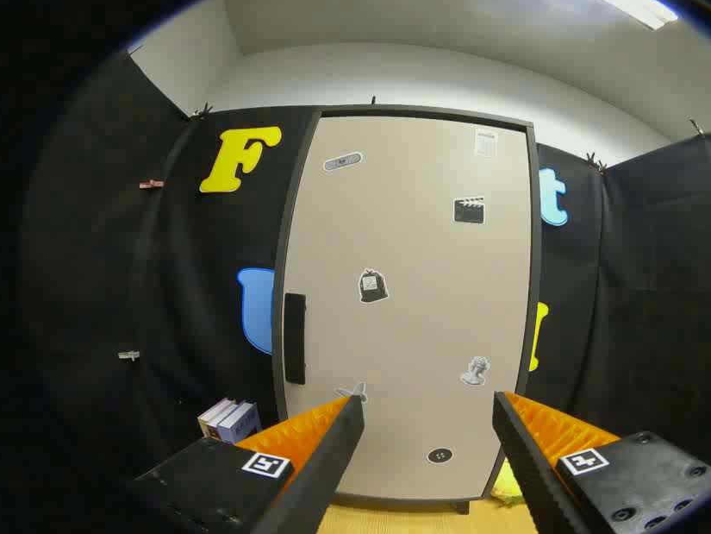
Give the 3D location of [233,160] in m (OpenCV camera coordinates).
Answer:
(-0.477, -0.443, 0.916)

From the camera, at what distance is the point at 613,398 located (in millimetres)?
567

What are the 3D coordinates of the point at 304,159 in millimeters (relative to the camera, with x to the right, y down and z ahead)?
(-88, -190, 411)

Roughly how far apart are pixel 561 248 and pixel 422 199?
79.5cm

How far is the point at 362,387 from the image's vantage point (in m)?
0.355

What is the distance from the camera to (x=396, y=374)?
34.9 cm

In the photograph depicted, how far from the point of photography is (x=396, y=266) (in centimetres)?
36.4

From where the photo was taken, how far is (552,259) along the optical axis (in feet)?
2.711

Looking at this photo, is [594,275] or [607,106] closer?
[594,275]

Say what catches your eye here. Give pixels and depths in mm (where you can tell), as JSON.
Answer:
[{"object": "shoe cabinet", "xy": [409, 241], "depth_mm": 364}, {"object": "dark vertical handle", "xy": [295, 339], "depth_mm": 375}, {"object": "wooden floor", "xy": [422, 530]}]

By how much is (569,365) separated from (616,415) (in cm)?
32.2

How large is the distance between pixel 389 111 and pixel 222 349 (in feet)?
2.870

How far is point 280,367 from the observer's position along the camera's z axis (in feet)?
1.244

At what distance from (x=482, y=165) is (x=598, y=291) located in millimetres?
912

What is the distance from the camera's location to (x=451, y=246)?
0.353 m

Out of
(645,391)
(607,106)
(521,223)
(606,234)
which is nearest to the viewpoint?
(521,223)

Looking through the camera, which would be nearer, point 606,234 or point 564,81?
point 606,234

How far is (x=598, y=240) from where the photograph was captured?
0.815 meters
